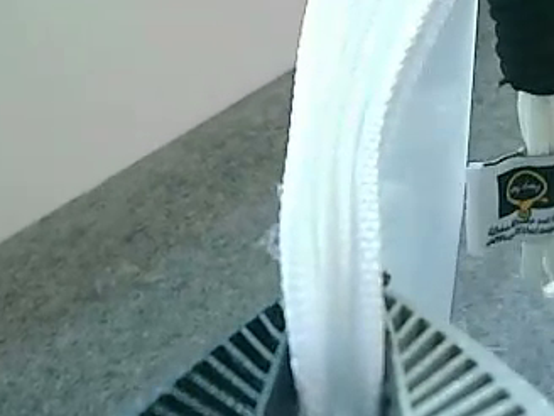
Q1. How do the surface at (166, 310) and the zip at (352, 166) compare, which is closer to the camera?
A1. The zip at (352, 166) is nearer.

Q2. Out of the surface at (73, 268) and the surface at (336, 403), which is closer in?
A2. the surface at (336, 403)

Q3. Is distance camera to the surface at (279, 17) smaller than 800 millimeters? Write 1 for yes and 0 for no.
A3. 1

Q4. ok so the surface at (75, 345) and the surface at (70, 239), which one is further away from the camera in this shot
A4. The surface at (70, 239) is the more distant one.

